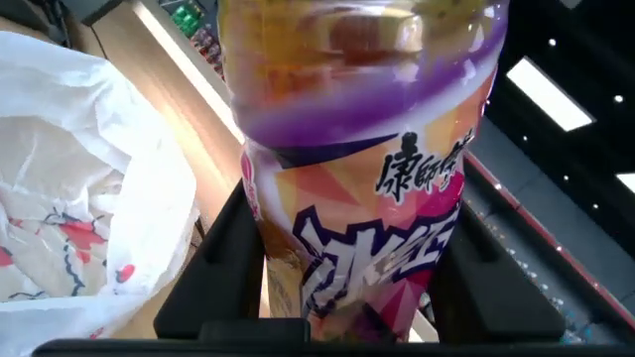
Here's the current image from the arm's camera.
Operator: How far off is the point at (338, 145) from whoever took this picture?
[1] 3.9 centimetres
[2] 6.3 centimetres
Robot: 2
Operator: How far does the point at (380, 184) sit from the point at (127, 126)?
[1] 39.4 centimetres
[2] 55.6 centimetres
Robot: 1
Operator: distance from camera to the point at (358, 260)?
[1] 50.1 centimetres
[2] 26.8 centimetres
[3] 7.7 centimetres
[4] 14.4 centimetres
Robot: 3
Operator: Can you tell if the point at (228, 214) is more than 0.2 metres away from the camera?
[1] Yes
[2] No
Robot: 2
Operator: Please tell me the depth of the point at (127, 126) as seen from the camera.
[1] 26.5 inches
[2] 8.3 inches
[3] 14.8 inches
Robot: 3
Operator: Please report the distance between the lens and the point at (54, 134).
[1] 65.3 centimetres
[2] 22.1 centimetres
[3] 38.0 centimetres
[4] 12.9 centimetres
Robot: 3
